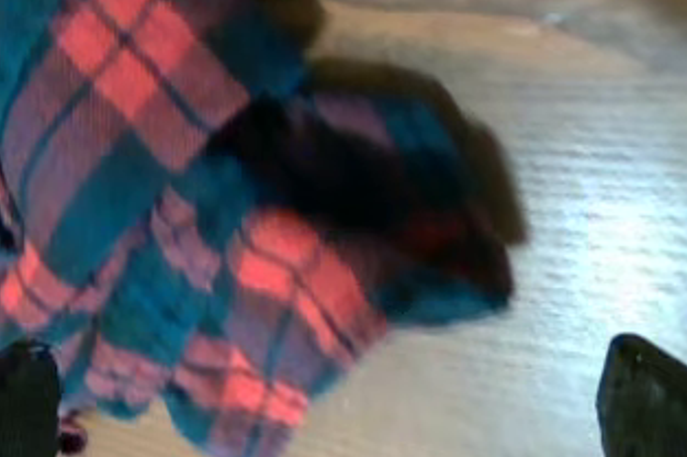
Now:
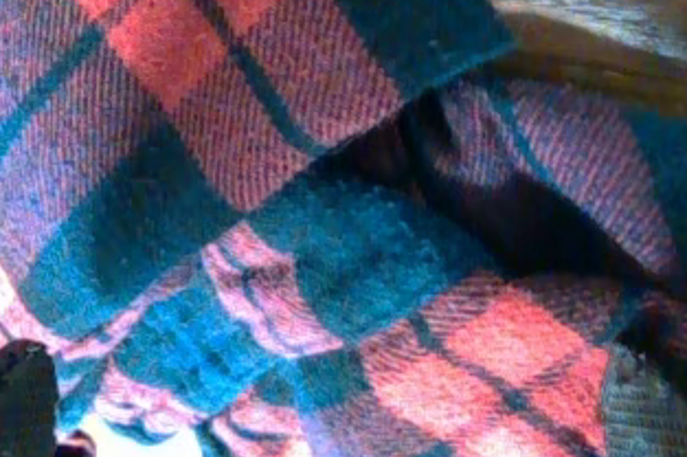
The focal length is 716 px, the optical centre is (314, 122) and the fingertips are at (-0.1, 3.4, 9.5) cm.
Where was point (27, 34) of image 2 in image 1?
[49, 90]
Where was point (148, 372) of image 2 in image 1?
[125, 341]
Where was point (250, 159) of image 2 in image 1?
[176, 140]
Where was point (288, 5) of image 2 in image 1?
[188, 57]
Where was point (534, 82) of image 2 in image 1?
[327, 89]
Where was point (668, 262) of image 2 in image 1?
[399, 169]
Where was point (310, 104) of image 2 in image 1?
[204, 105]
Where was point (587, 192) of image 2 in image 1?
[359, 144]
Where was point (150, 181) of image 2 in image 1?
[121, 162]
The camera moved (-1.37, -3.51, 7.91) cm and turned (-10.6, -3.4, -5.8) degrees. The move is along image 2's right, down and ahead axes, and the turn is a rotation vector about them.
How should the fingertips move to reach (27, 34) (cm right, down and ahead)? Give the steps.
Same point in image 1: (49, 90)
Lens distortion: small
With the camera's turn undone = (49, 90) rotated by (10.6, 3.4, 5.8) degrees = (101, -68)
Shift in y = -68 - 34 = -102 px
Pixels from centre = -68 - 122 = -190 px
Depth = (focal length * move down - pixels from centre * move ahead) / shift = (716 * (-3.51) - (-190) * 7.91) / (-102) = (-2513.16 - (-1502.9)) / (-102) = -1010.26 / (-102) = 9.9 cm
Right of the camera = (x - centre x) * depth / focal length = (27 - 314) * 9.9 / 716 = -4.0 cm
Down from the camera = (y - centre y) * depth / focal length = (34 - 122) * 9.9 / 716 = -1.2 cm
From the fingertips = (right, down, depth) - fingertips = (-4.0, -1.2, 9.9) - (-0.1, 3.4, 9.5) = (-3.9, -4.6, 0.4) cm
Between the fingers? no
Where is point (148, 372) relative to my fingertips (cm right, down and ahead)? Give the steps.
Same point in image 1: (125, 341)
Lens distortion: small
With the camera's turn undone = (125, 341) rotated by (10.6, 3.4, 5.8) degrees = (162, 184)
Shift in y = 184 - 372 = -188 px
Pixels from centre = 184 - 122 = 62 px
Depth = (focal length * move down - pixels from centre * move ahead) / shift = (716 * (-3.51) - 62 * 7.91) / (-188) = (-2513.16 - 490.42) / (-188) = -3003.58 / (-188) = 16.0 cm
Right of the camera = (x - centre x) * depth / focal length = (148 - 314) * 16.0 / 716 = -3.7 cm
Down from the camera = (y - centre y) * depth / focal length = (372 - 122) * 16.0 / 716 = 5.6 cm
From the fingertips = (right, down, depth) - fingertips = (-3.7, 5.6, 16.0) - (-0.1, 3.4, 9.5) = (-3.6, 2.2, 6.5) cm
Between the fingers? no
